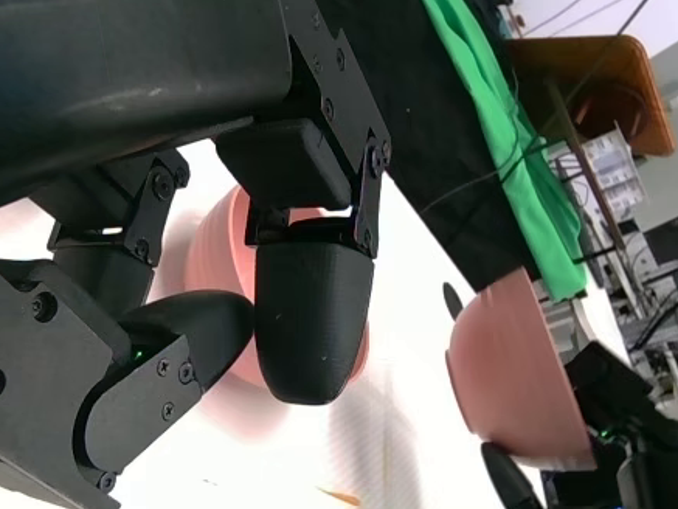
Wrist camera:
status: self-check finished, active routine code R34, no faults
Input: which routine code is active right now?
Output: the active routine code is R34.
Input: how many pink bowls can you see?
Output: two
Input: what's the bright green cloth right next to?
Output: a black cloth or covering
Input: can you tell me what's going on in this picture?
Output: black robot grippers are working around pink bowls at a white table, with a green cloth and a cluttered room in the background.
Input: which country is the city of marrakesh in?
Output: marrakesh is in morocco.
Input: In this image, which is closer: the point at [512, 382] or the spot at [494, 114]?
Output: Of the point at [512, 382] and the spot at [494, 114], the lower depth value goes to the point at [512, 382].
